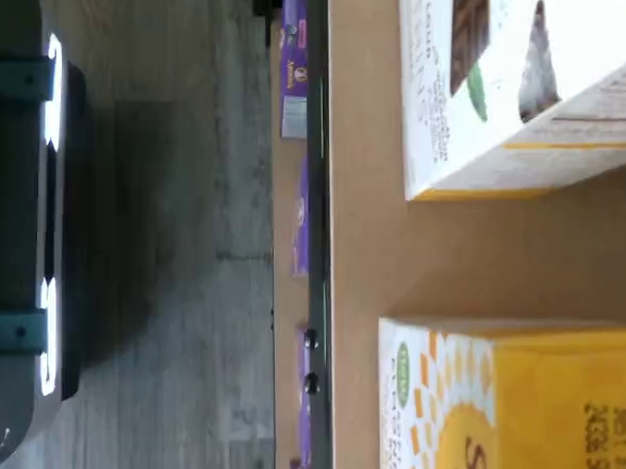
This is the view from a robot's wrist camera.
| camera range to the tan board at x=365, y=243 | 0.251 meters |
| sensor-to-point x=293, y=412 distance | 0.874 meters |
| more distant of point x=431, y=422 / point x=378, y=171 | point x=378, y=171 |
| point x=233, y=116 distance from the tan board at x=365, y=243 | 0.778 meters |
| extra depth of point x=191, y=381 over point x=376, y=238 | 0.695 meters |
| camera-to-point x=233, y=116 distance | 0.993 meters |
